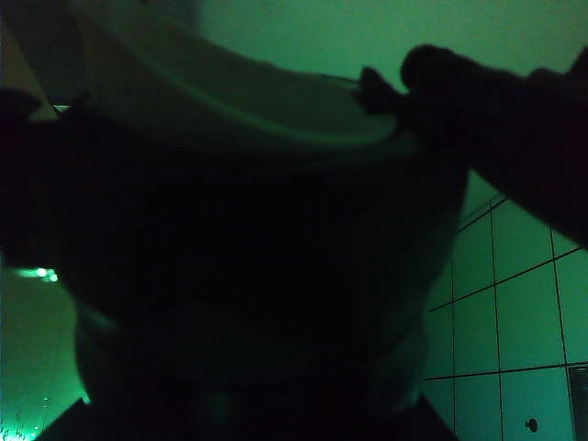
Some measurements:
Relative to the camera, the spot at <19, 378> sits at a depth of 25.4 in.
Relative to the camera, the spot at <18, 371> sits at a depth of 25.1 in.
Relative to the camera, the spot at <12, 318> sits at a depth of 23.4 in.
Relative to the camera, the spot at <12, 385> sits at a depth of 24.5 in.
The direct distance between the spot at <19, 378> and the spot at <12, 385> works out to 0.9 in.
